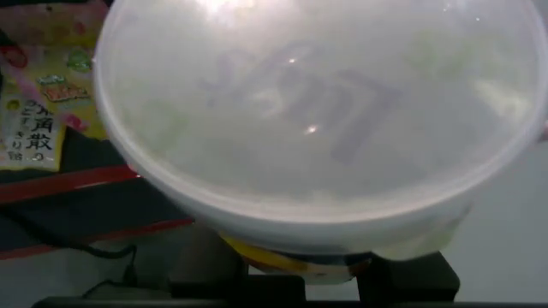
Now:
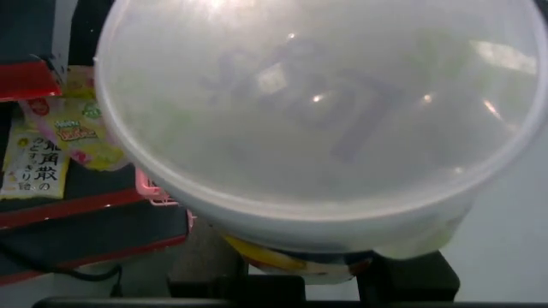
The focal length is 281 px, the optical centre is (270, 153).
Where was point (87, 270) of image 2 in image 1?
[103, 246]
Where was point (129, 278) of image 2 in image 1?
[145, 257]
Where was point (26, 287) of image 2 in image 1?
[42, 261]
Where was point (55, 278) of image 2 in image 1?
[70, 253]
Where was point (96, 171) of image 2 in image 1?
[96, 140]
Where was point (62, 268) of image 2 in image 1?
[76, 243]
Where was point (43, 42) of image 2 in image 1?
out of view
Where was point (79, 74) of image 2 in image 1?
[63, 14]
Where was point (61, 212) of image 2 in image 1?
[58, 187]
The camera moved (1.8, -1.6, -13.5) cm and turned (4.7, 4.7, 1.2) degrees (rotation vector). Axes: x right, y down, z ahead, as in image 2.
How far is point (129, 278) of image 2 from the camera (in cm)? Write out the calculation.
Same point in image 1: (145, 257)
Lens distortion: small
Without the rotation = (145, 257) rotated by (-4.7, -4.7, -1.2) degrees = (114, 292)
Disparity in x = 114 - 129 = -15 px
Pixels from centre = 114 - 270 = -156 px
Depth = (focal length * move right - pixels from centre * move ahead) / disparity = (281 * 1.8 - (-156) * (-13.5)) / (-15) = (505.8 - 2106) / (-15) = -1600.2 / (-15) = 106.7 cm
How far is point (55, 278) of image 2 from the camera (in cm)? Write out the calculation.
Same point in image 1: (70, 253)
Lens distortion: small
Without the rotation = (70, 253) rotated by (-4.7, -4.7, -1.2) degrees = (27, 293)
Disparity in x = 27 - 55 = -28 px
Pixels from centre = 27 - 270 = -243 px
Depth = (focal length * move right - pixels from centre * move ahead) / disparity = (281 * 1.8 - (-243) * (-13.5)) / (-28) = (505.8 - 3280.5) / (-28) = -2774.7 / (-28) = 99.1 cm
